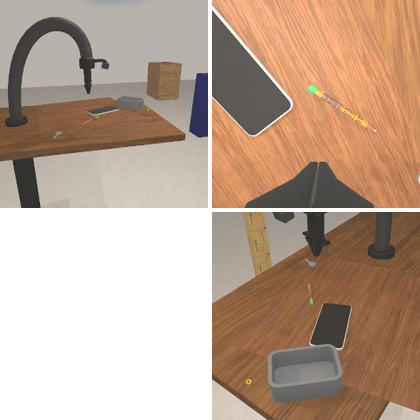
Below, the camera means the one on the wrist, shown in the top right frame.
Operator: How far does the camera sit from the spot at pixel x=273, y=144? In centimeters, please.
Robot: ~25.9 cm
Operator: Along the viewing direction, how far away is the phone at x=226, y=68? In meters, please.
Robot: ~0.230 m
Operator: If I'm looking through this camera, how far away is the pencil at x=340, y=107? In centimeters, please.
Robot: ~22.8 cm
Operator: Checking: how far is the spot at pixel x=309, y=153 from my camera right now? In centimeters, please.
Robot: ~25.7 cm
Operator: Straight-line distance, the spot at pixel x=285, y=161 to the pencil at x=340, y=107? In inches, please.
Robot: ~4.5 in
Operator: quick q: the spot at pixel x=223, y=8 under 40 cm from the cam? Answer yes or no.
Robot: Yes
